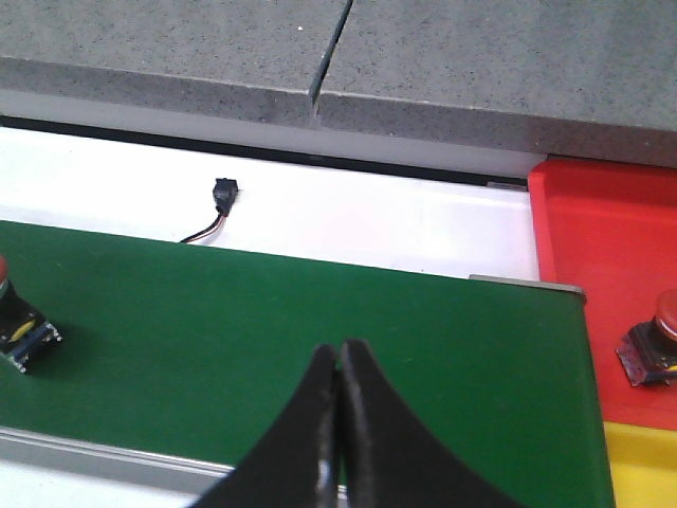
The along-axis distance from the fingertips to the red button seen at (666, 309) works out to 20.7cm.
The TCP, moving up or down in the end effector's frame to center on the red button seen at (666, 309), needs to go 8.9cm down.
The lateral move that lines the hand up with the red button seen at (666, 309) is 21.0cm right.
